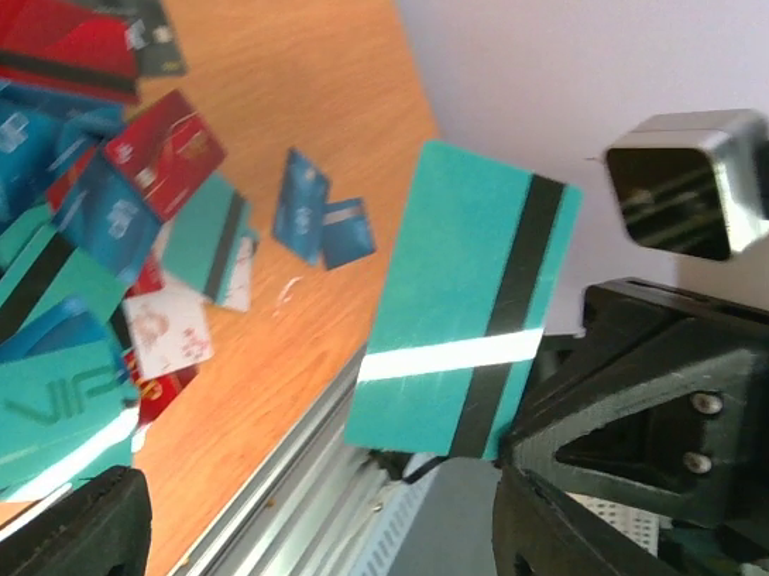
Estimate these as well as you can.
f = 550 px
Operator: After swapping the positions of the blue card seen at column 347, row 242 and the teal VIP card seen at column 486, row 228 in an editor, which side of the blue card seen at column 347, row 242 is the teal VIP card seen at column 486, row 228 on, right or left?
Options: right | left
Robot: left
Operator: If the gripper and the teal VIP card seen at column 486, row 228 were listed in the camera's left-to-right order, would the teal VIP card seen at column 486, row 228 come first?
Options: yes | no
Robot: no
